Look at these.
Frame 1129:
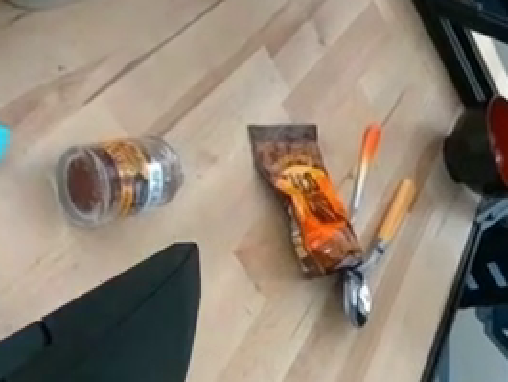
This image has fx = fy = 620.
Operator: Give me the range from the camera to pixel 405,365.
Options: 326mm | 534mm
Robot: 534mm
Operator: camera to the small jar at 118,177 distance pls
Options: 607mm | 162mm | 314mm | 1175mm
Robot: 314mm
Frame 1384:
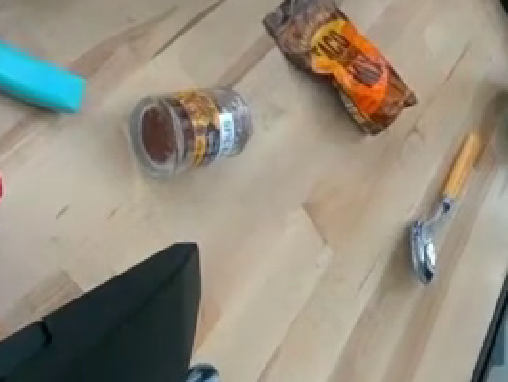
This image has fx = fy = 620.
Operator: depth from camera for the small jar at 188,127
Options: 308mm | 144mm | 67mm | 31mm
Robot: 308mm
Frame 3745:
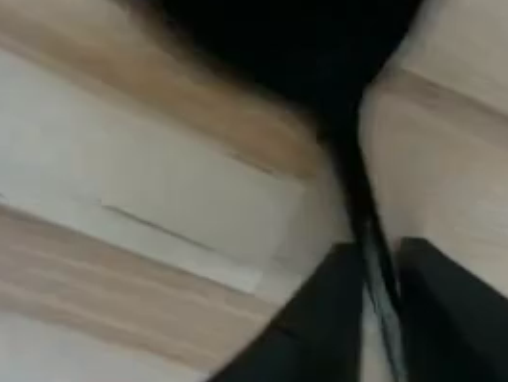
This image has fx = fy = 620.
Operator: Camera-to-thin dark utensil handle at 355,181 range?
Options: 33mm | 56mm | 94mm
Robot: 94mm
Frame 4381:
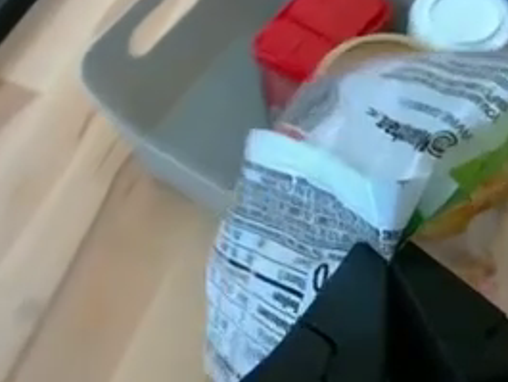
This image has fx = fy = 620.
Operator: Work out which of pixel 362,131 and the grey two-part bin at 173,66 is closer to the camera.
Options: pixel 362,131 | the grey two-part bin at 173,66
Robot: pixel 362,131
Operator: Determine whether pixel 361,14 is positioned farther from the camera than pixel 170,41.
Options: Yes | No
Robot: No
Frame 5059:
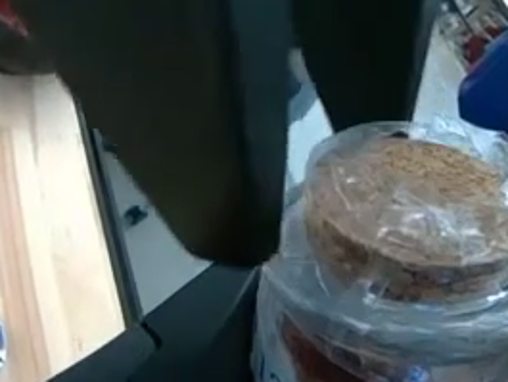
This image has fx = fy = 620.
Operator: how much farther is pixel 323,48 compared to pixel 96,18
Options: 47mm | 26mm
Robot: 47mm
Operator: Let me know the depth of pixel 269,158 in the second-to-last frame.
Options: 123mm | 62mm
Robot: 123mm
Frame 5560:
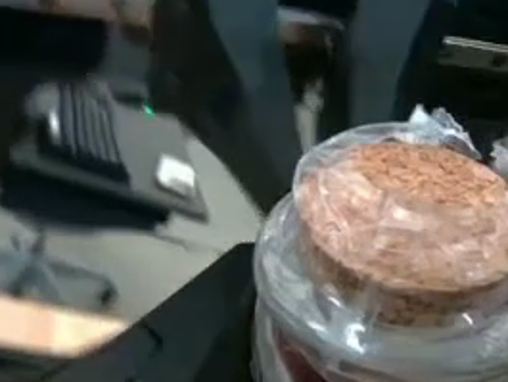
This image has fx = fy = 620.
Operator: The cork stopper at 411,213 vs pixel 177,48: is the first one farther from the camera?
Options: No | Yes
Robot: No
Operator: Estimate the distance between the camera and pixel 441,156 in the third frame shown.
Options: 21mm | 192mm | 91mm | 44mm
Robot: 91mm
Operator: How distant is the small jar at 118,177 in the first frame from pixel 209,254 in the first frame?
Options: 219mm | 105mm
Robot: 105mm
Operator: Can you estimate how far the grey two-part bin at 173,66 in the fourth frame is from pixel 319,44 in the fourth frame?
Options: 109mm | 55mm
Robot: 109mm
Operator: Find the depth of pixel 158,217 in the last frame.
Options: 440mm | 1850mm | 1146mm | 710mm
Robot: 1146mm
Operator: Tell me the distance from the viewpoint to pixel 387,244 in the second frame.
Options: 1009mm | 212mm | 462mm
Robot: 462mm
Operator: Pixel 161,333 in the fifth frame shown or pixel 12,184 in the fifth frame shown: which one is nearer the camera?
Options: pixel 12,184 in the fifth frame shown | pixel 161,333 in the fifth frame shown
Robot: pixel 161,333 in the fifth frame shown
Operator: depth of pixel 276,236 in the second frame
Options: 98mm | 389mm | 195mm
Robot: 389mm
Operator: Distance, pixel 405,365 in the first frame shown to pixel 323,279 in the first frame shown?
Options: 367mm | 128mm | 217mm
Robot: 128mm
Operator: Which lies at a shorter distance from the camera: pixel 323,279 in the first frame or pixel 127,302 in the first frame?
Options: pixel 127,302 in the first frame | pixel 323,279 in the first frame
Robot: pixel 127,302 in the first frame
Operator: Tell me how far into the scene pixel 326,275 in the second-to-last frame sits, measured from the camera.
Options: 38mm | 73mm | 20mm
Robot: 73mm
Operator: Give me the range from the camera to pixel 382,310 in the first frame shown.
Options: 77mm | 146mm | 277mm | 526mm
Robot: 526mm
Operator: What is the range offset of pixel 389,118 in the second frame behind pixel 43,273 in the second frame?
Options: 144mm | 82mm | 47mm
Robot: 144mm
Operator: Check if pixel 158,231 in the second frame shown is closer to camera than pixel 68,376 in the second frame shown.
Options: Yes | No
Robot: No
